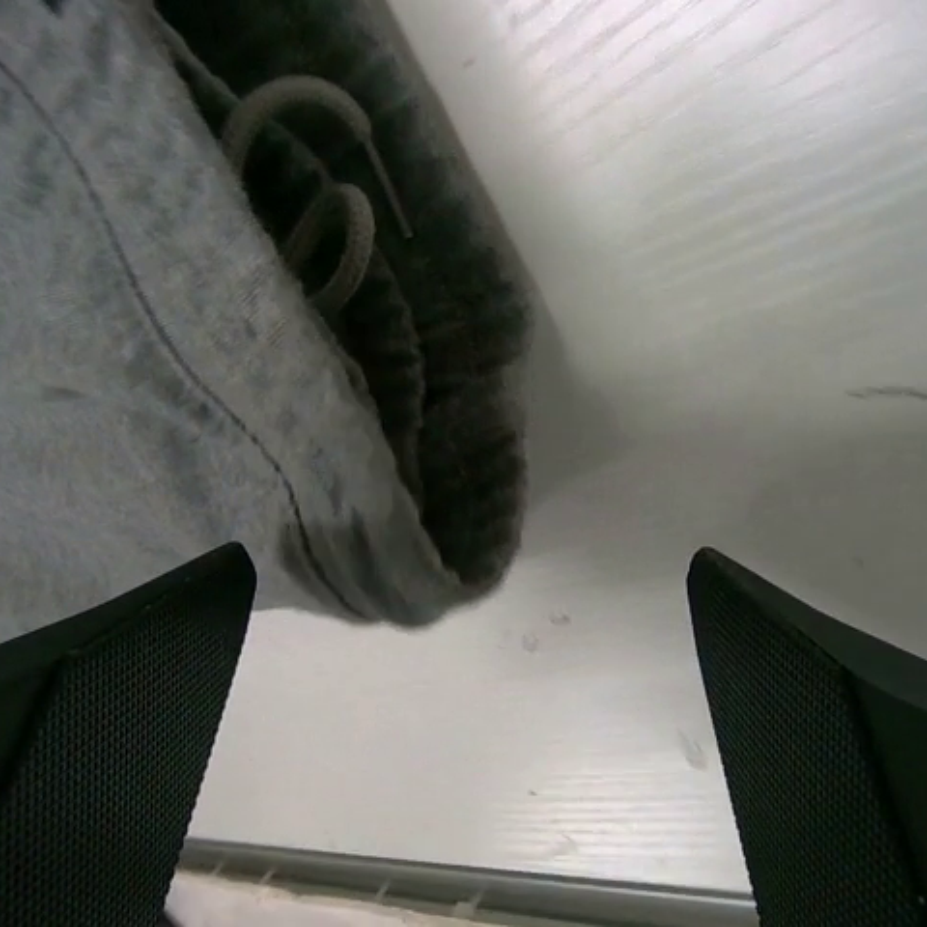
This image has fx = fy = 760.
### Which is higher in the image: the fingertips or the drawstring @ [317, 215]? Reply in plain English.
The drawstring @ [317, 215] is higher in the image.

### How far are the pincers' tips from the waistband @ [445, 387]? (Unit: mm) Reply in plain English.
From the fingertips, the distance to the waistband @ [445, 387] comes to 42 millimetres.

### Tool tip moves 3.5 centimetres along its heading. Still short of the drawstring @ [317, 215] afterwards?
Yes.

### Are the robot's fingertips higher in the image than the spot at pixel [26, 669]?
Yes.

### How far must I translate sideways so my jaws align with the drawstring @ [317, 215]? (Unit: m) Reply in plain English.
For the fingers to line up with the drawstring @ [317, 215], the hand should shift 0.032 metres left.

